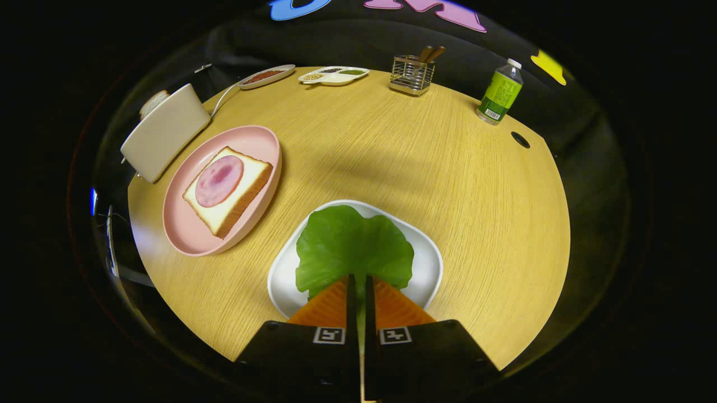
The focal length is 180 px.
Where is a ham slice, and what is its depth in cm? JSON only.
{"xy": [220, 179], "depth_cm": 18.2}
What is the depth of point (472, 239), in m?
0.182
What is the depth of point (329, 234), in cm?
15.9
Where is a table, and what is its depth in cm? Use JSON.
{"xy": [391, 168], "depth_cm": 22.4}
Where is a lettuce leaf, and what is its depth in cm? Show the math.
Position in the image: (350, 245)
Opposite edges: (298, 255), (409, 242)
Size in the image = sqrt((409 - 298)**2 + (255 - 242)**2) = 112 px
Actual size ~ 9.9 cm
Distance from the camera = focal length * actual size / size in the image = 180 * 9.9 / 112 = 15.9 cm
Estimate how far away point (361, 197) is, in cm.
20.6
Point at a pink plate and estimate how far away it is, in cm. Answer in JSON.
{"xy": [252, 140], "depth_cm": 23.2}
